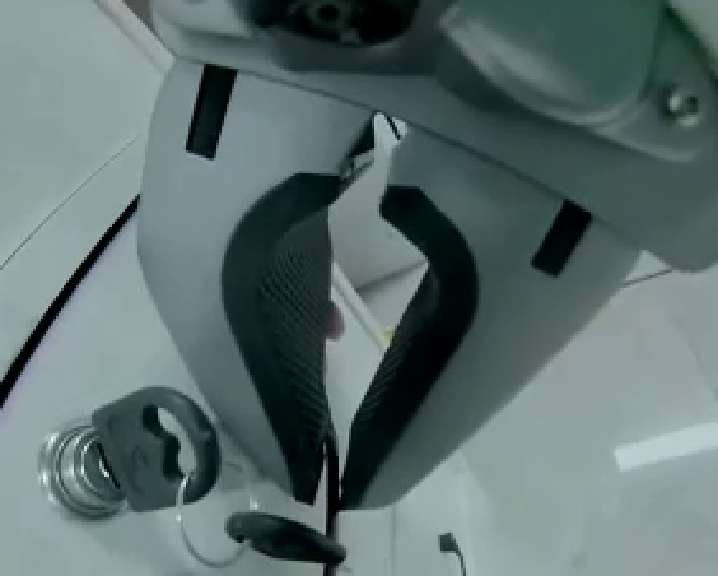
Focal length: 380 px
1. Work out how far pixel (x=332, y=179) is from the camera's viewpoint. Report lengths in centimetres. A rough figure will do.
Approximately 9cm.
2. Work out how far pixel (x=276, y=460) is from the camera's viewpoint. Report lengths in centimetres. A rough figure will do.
Approximately 12cm.
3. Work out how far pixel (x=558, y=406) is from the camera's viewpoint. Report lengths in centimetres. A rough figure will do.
Approximately 43cm.
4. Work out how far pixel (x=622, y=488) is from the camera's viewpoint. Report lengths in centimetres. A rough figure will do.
Approximately 34cm.
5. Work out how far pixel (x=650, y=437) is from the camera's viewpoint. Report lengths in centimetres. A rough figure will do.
Approximately 36cm.
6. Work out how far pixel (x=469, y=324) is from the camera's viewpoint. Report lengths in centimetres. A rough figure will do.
Approximately 10cm.
